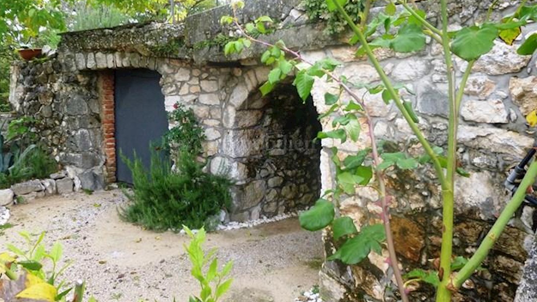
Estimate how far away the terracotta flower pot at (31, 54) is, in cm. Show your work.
Edges: (17, 52), (42, 51)
Actual size ≈ 34.7 cm
Size in pixels = √((42 − 17)² + (52 − 51)²) = 25 px
Focal length ≈ 410 px
Depth = focal length × actual size / size in pixels = 410 × 34.7 / 25 = 569.1 cm
